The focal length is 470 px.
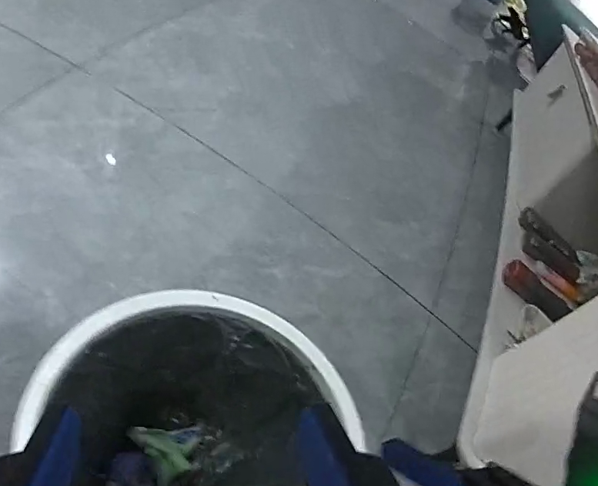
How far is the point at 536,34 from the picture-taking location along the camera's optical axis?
1639 mm

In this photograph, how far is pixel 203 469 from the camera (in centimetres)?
44.8

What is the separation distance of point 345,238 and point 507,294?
0.968ft

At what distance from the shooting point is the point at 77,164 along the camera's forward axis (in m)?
0.671

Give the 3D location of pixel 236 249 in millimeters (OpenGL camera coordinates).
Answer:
(-94, -10, -709)

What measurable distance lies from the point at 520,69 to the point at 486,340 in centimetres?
185.8

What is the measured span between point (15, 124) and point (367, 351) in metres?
0.678

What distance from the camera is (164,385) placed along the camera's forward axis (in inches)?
17.11

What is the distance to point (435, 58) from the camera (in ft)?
4.938

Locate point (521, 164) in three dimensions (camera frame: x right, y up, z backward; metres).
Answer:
(0.507, 0.182, -0.973)

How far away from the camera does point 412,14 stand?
5.584ft

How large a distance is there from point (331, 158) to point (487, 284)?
1.356 ft

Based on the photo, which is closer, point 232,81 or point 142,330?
point 142,330

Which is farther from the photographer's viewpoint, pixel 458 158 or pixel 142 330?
pixel 458 158

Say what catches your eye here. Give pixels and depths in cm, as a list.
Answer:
- trash bin [189,467]: 43.7 cm

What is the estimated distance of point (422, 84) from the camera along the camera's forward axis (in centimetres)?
131.8

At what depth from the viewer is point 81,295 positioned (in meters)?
0.563

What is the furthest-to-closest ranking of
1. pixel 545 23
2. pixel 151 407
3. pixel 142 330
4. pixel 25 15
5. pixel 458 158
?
pixel 545 23 → pixel 458 158 → pixel 25 15 → pixel 151 407 → pixel 142 330
